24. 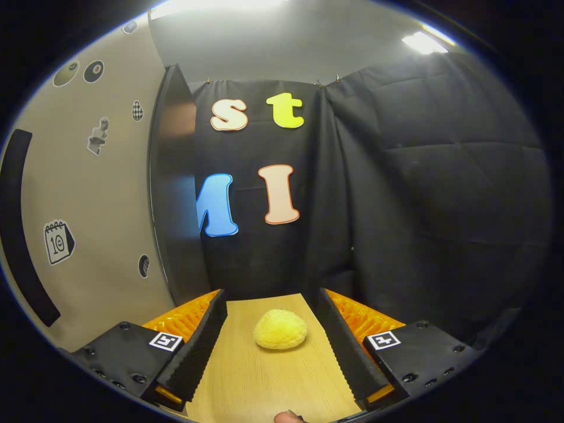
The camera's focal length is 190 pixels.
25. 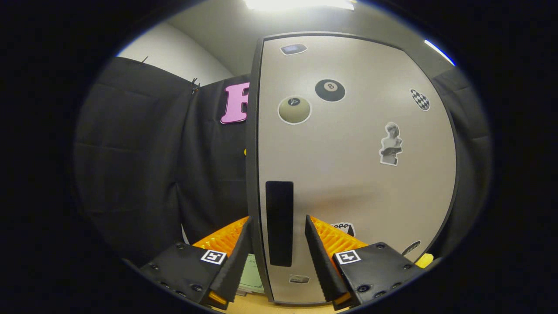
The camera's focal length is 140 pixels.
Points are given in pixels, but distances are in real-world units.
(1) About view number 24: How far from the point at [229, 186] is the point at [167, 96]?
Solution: Approx. 20.5 in.
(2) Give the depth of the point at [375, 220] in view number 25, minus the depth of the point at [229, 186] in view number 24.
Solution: -24.9 in.
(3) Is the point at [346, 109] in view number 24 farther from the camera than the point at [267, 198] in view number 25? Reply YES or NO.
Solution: YES.
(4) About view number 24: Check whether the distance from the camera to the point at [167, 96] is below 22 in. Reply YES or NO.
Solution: YES.
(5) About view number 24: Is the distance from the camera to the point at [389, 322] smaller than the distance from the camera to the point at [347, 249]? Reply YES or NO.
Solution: YES.
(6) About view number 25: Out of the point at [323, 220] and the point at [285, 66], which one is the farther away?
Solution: The point at [285, 66].
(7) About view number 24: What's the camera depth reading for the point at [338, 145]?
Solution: Approx. 33.8 in.
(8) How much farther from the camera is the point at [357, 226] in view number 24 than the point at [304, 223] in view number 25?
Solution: 25.5 in.
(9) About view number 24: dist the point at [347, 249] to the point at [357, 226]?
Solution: Approx. 5.3 in.
